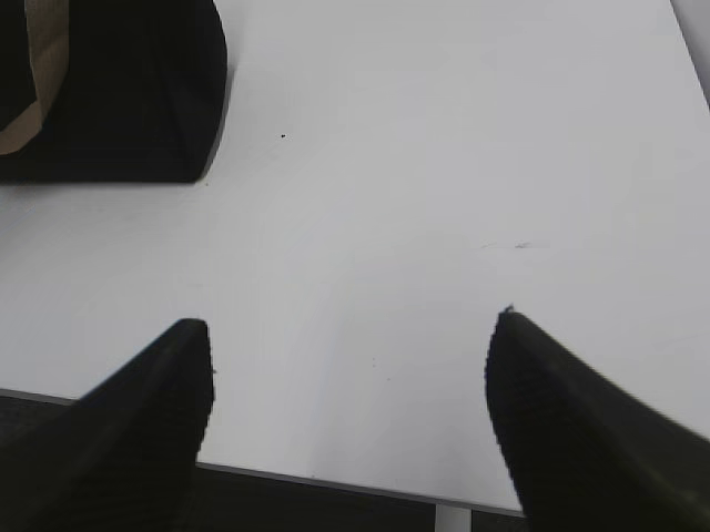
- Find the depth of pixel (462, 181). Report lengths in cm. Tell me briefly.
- Roughly 43.8 cm from the viewpoint.
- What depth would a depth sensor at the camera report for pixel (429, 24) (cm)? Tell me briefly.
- It's roughly 54.5 cm from the lens.
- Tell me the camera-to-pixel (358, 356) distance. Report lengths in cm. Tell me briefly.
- Somewhere near 35.8 cm.
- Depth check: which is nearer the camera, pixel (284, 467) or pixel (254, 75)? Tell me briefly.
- Going with pixel (284, 467).
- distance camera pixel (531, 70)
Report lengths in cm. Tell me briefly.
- 51.1 cm or so.
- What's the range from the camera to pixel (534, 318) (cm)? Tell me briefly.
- The camera is 37.4 cm from pixel (534, 318).
